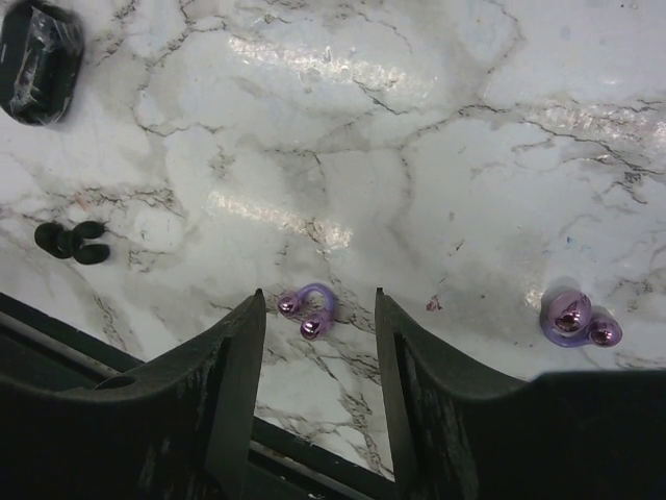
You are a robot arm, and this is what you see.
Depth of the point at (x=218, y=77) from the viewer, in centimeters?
20 cm.
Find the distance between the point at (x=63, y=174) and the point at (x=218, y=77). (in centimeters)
13 cm.
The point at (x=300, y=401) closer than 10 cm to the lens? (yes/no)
No.
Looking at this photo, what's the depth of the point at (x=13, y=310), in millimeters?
303 mm.
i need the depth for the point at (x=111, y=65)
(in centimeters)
22 cm.
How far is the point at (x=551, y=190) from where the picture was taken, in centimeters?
17 cm.
